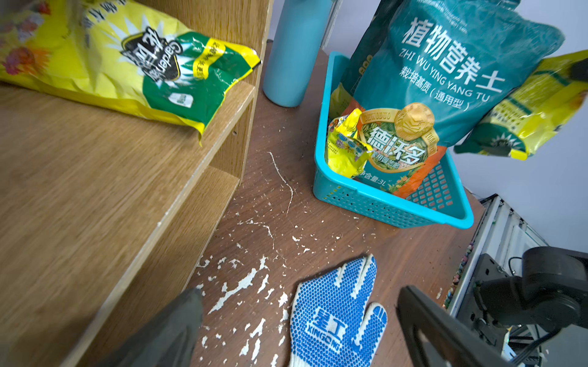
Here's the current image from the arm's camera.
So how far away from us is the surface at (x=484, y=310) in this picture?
The depth is 13.7 inches.
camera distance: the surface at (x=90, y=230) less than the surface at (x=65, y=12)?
Yes.
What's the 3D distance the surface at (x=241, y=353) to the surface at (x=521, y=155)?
That's roughly 15.2 inches.
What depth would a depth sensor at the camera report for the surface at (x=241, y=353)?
Roughly 9.0 inches from the viewpoint.
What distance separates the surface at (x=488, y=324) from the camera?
13.4 inches or so.
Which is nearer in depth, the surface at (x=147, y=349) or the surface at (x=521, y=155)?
It's the surface at (x=147, y=349).
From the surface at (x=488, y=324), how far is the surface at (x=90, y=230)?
Roughly 20.5 inches in a straight line.
